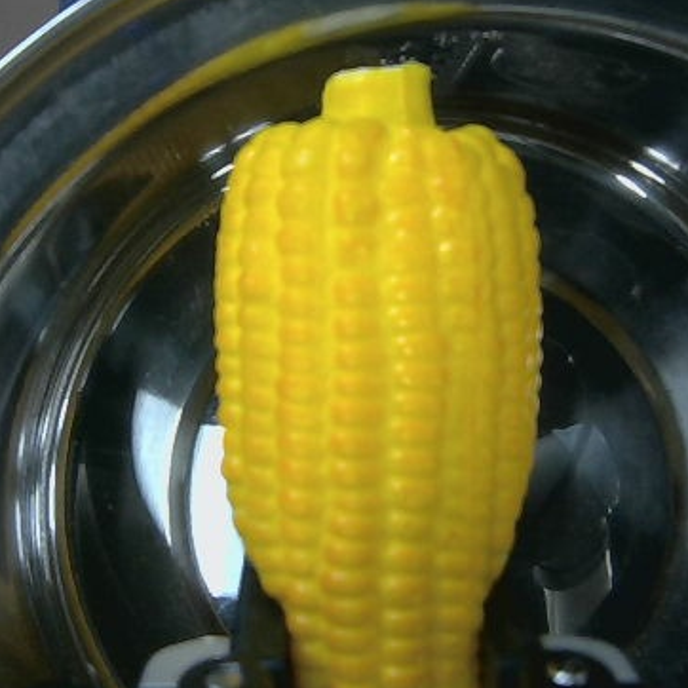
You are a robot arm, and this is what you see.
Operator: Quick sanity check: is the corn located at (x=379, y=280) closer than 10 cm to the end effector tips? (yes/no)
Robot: Yes
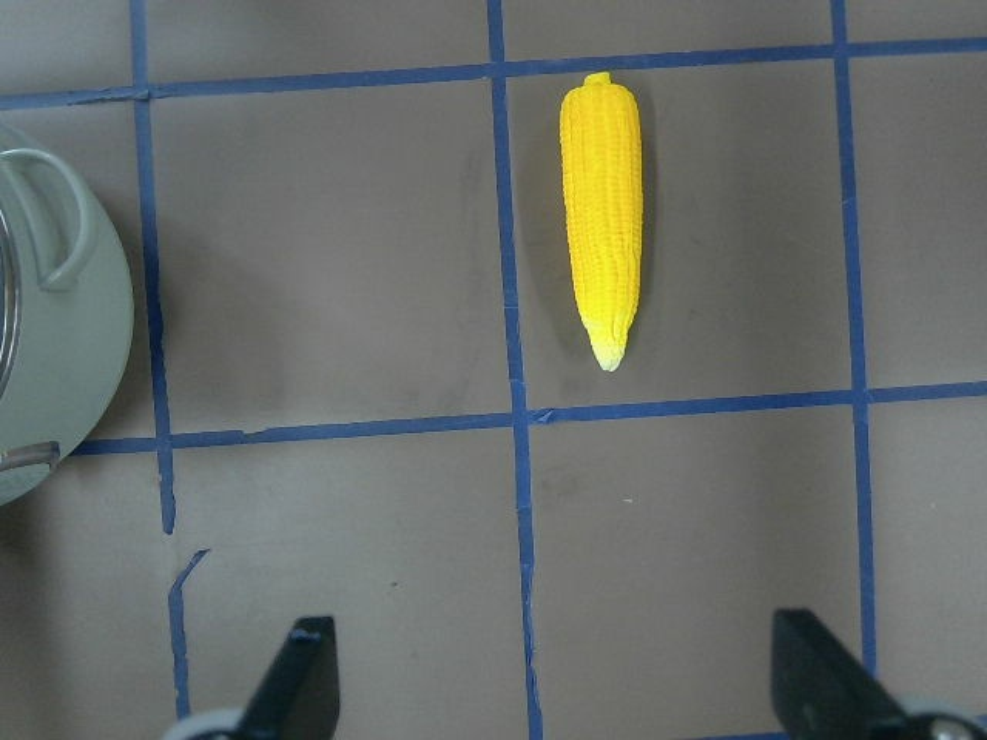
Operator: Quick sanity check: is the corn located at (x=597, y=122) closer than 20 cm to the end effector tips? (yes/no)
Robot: No
